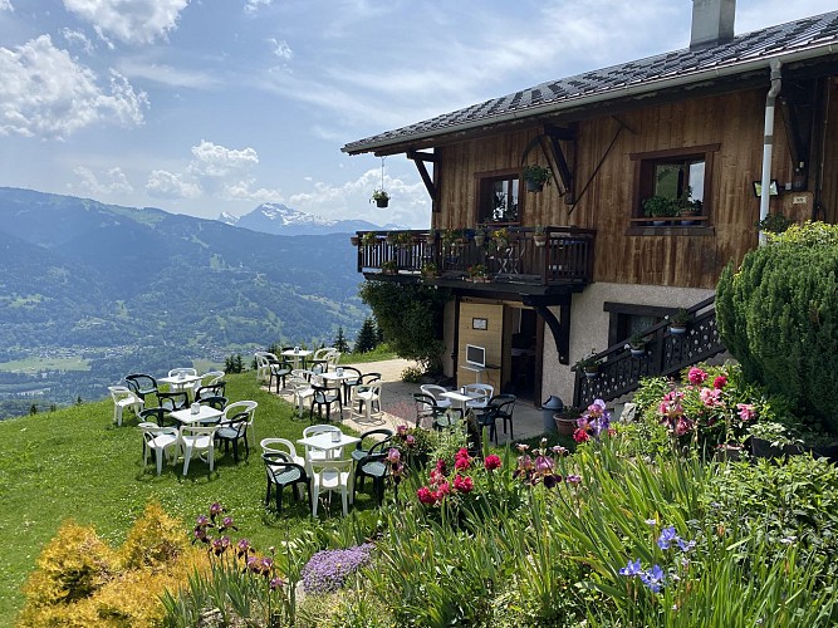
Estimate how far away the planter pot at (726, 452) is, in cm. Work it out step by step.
Opposite edges: (715, 453), (741, 453)
Real span ~ 23.2 cm
Span in the image = 741 - 715 = 26 px
Focal length ~ 600 px
Distance = focal length * real span / span in the image = 600 * 23.2 / 26 = 535.4 cm
